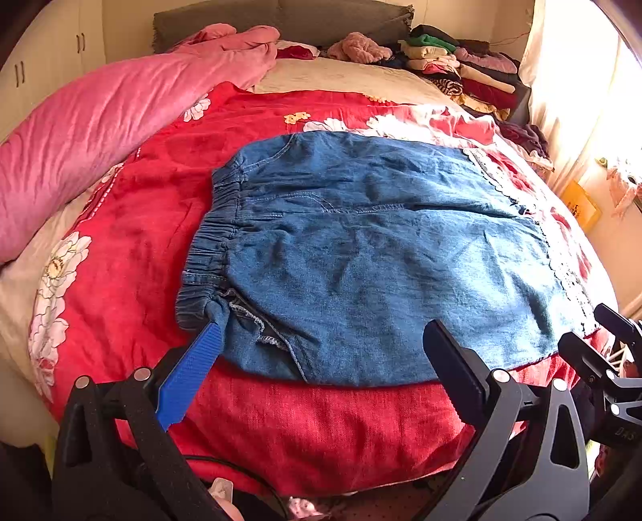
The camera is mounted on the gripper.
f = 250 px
> How far off is pixel (x=189, y=273) from whoever took this picture?
(A) 176 mm
(B) 1365 mm
(C) 690 mm
(D) 349 mm
(A)
> is pixel (x=299, y=299) closer than 90 mm to the camera
(A) No
(B) Yes
(A)
> how far away is pixel (x=111, y=226) from the camera in this shot
(A) 146 mm
(B) 230 mm
(C) 92 mm
(B)
